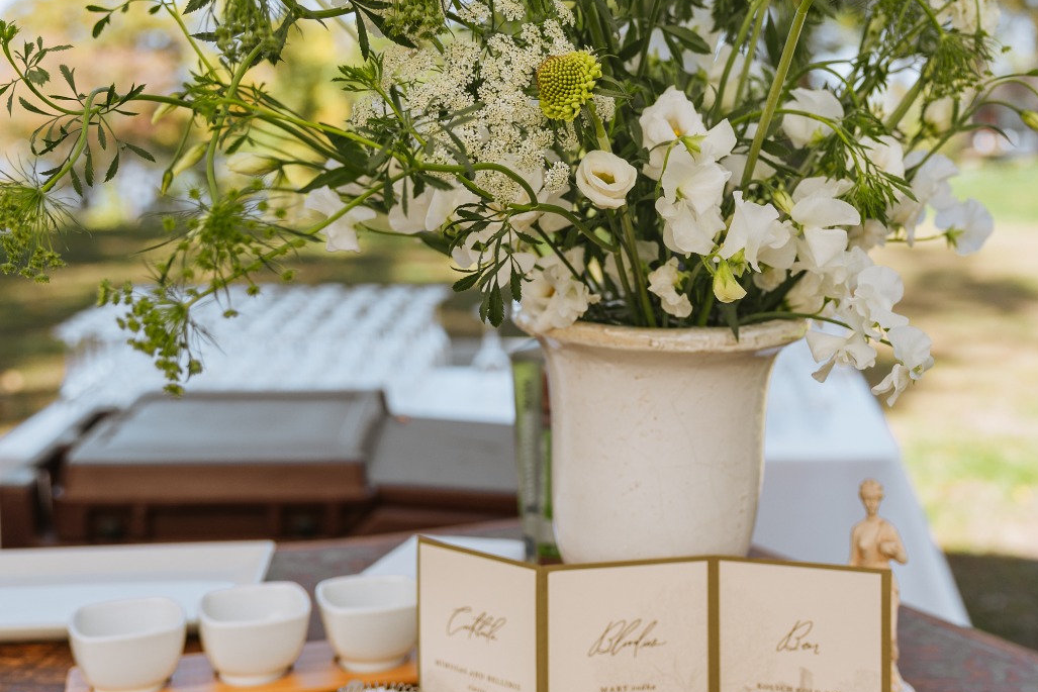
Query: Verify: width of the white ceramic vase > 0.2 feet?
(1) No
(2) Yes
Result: (2)
